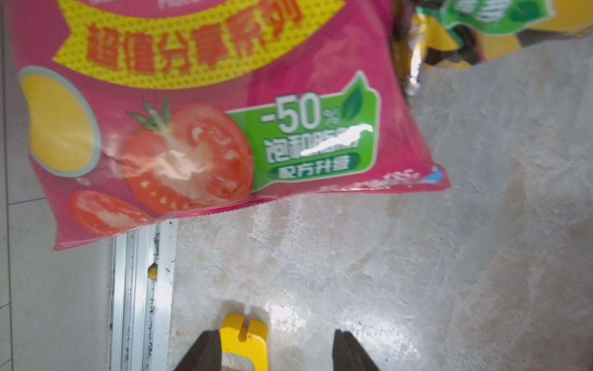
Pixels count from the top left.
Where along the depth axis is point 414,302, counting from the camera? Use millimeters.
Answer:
~196 mm
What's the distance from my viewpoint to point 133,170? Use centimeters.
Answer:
~10.8 cm
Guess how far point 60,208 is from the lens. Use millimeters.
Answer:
~117 mm
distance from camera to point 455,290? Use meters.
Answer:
~0.194 m
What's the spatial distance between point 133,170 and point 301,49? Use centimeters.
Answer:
~8.2 cm
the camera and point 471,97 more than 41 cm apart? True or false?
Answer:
false
